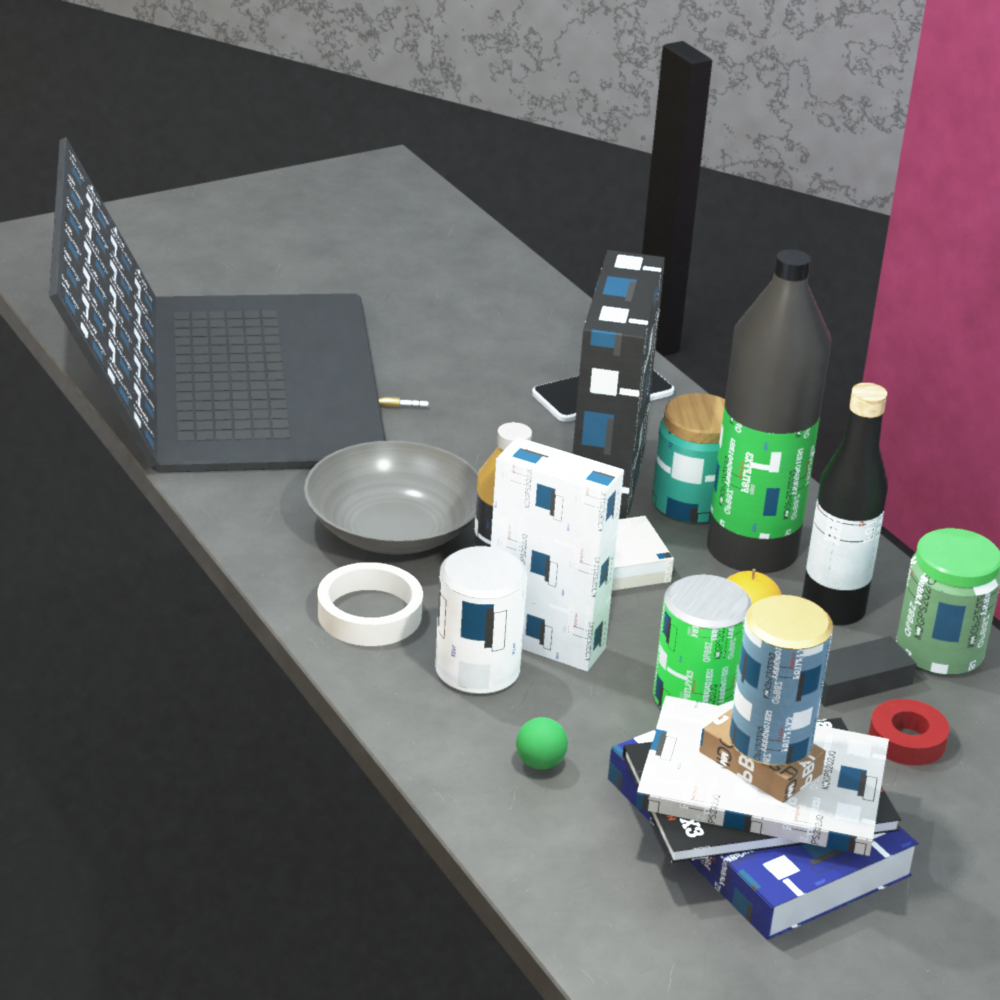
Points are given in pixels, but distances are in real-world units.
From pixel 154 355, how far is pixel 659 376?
1.755ft

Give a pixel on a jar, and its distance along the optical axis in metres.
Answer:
(950,601), 1.943 metres

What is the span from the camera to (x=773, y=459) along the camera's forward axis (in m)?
2.04

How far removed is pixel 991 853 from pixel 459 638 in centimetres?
47.2

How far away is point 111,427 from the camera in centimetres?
226.1

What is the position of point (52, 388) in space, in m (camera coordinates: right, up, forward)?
(-0.776, 0.193, 3.885)

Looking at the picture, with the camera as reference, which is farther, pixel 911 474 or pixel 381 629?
pixel 911 474

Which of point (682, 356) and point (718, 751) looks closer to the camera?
point (718, 751)

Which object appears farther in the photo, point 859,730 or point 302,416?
point 302,416

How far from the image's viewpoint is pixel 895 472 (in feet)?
11.80

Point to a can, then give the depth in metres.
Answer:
(480, 620), 1.885 metres

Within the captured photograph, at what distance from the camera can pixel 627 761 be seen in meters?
1.82

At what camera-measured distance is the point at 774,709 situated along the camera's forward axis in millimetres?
1704

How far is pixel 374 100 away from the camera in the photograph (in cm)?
498.2

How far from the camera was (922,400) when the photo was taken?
349.1cm

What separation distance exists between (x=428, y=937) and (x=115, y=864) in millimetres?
424

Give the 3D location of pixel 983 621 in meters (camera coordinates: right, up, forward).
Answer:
(0.424, -0.107, 1.963)

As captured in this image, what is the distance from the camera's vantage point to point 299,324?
2434 millimetres

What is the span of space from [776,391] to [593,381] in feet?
0.57
